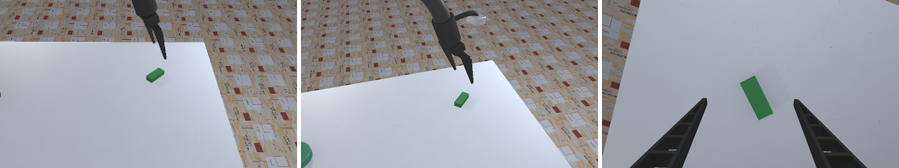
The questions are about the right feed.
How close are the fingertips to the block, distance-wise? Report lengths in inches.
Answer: Estimated at 3 inches.
